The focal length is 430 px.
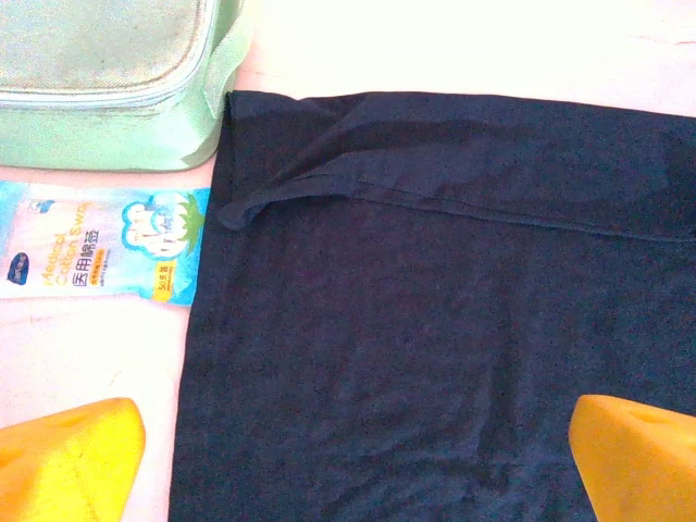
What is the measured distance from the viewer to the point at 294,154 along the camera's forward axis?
1.099ft

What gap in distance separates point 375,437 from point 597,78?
36.5 cm

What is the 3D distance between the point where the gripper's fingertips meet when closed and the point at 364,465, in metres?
0.210

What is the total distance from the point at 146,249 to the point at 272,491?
0.188 metres

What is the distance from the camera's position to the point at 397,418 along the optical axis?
11.34 inches

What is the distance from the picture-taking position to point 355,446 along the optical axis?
0.924 feet

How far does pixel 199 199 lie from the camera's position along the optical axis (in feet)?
1.078

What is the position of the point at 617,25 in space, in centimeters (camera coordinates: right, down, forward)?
(25.7, -22.5, 40.5)

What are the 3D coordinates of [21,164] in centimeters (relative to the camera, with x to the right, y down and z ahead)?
(-25.6, -7.5, 33.1)

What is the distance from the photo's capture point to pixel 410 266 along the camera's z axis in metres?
0.322

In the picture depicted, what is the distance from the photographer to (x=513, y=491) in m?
0.276

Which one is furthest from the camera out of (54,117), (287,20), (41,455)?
(287,20)

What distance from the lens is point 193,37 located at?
0.275 meters

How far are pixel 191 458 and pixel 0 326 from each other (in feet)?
0.551

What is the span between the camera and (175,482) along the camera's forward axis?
0.272 m

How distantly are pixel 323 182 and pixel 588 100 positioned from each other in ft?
0.837

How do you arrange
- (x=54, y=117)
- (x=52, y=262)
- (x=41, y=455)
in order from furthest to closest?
(x=52, y=262) > (x=54, y=117) > (x=41, y=455)

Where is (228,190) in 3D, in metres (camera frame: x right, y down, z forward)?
(-0.092, -0.053, 0.328)

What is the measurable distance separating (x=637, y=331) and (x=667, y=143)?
168 millimetres

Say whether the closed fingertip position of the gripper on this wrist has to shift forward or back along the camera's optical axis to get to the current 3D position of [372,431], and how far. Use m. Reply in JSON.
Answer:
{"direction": "forward", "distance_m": 0.191}

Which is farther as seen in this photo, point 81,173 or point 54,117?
point 81,173

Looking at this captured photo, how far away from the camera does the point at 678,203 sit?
34.0cm

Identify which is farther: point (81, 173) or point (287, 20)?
point (287, 20)

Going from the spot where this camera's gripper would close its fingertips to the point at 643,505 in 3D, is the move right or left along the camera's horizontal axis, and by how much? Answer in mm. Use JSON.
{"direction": "right", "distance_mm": 48}

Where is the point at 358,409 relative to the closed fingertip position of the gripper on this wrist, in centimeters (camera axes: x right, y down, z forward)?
(0.5, 6.6, 19.6)

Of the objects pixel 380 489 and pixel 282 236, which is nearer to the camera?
pixel 380 489

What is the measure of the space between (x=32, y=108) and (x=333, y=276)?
22.1 cm
